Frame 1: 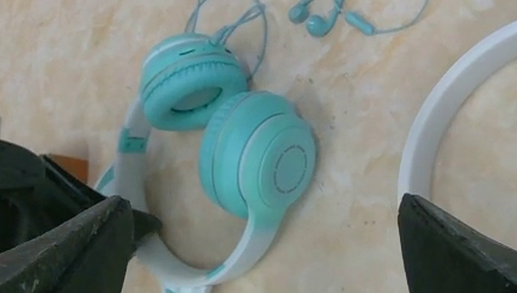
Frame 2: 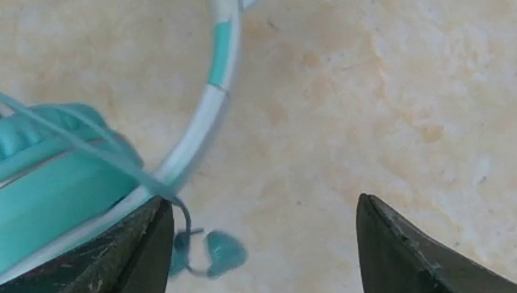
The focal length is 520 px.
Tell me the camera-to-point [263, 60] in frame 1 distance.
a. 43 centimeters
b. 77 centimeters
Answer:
a. 43 centimeters
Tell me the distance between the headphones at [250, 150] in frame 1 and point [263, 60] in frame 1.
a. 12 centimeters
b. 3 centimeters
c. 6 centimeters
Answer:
a. 12 centimeters
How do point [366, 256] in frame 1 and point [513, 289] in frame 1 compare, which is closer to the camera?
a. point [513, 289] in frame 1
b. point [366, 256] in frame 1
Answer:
a. point [513, 289] in frame 1
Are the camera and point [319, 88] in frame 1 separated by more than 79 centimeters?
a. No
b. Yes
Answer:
a. No
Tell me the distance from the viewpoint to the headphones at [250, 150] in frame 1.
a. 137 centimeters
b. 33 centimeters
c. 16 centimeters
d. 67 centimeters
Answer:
b. 33 centimeters
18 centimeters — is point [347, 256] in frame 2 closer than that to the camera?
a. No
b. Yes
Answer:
a. No
